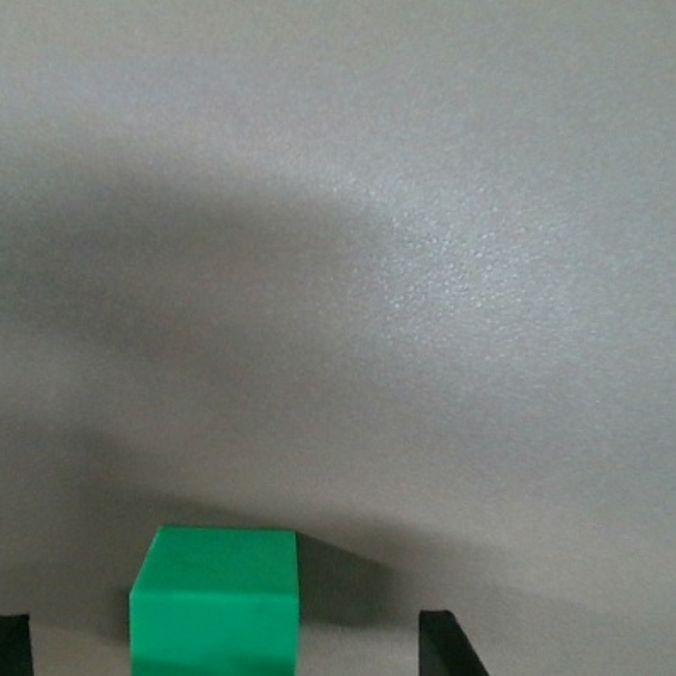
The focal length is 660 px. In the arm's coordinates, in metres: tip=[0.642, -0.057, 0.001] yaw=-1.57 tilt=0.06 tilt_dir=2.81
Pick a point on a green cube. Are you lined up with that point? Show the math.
Green cube: pixel (214, 598)
Spot straight below the gripper: (226, 624)
Error right in the picture ≈ 0.001 m
Error up in the picture ≈ 0.022 m
Picture right, in the arm's axes = (cos(yaw), sin(yaw)) = (cos(-1.57), sin(-1.57)) = (0.001, -1.000)
Picture up, in the arm's axes = (-sin(yaw), cos(yaw)) = (1.000, 0.001)
Move = error right · picture right + error up · picture up = 0.001 · (0.001, -1.000) + 0.022 · (1.000, 0.001) = (0.022, -0.001) m
New position = tip + move = (0.642, -0.057) + (0.022, -0.001) = (0.664, -0.058) m
Distance to move = √(0.022² + (-0.001)²) = 0.022 m
Lined up (within 0.02 m)? 0.022 ≥ 0.02, so no
